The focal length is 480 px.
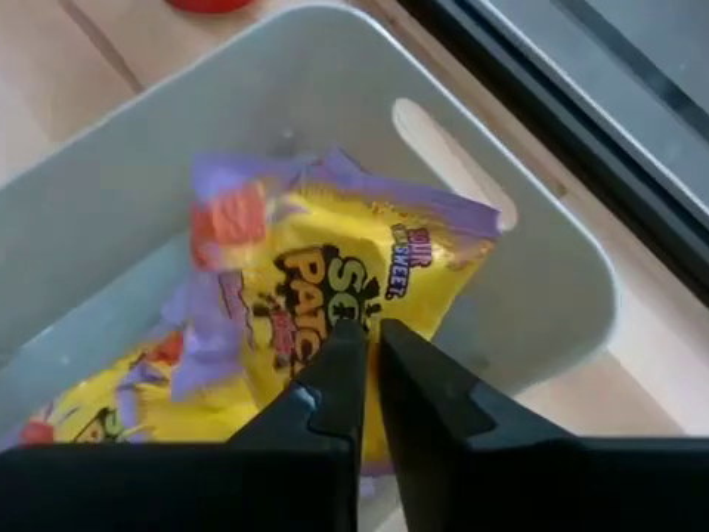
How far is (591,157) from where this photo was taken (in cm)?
22.4

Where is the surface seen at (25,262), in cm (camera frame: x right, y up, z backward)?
(-10.5, 0.1, -14.9)

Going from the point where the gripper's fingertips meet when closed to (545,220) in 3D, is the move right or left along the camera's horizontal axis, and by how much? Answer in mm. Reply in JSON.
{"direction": "right", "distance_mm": 51}

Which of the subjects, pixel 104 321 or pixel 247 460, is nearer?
pixel 247 460

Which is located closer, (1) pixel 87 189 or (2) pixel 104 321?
(1) pixel 87 189

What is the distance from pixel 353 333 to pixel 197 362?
69 mm

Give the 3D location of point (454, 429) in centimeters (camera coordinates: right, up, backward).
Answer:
(1.3, -2.1, -6.3)

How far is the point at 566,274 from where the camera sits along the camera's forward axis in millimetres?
144

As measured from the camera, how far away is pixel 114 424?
15.8 centimetres

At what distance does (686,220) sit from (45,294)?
0.270 metres

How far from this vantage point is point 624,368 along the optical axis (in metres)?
0.215

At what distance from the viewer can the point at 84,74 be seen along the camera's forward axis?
0.224 meters

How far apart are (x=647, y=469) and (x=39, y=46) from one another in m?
0.284

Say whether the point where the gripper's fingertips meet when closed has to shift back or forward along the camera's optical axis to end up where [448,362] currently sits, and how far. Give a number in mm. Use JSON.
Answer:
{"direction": "back", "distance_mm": 27}

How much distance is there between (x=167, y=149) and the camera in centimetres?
15.9

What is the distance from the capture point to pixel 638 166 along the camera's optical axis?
9.00 inches

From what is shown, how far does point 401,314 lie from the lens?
0.118 metres

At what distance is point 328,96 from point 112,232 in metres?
0.094

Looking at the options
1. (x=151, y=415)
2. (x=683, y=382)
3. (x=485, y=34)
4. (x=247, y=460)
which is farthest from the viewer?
(x=485, y=34)

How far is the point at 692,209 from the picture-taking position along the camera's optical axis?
220mm

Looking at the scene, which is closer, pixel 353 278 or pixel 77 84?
pixel 353 278

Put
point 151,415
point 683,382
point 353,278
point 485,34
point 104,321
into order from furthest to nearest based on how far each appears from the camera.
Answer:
point 485,34, point 683,382, point 104,321, point 151,415, point 353,278

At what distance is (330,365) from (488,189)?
10.5 cm

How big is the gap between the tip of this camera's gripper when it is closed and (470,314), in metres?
0.094

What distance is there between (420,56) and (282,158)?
3.78 inches

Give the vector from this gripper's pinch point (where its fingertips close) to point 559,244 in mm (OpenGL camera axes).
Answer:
(54, 24, -36)

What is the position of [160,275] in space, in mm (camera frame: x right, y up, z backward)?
(-81, -4, -198)
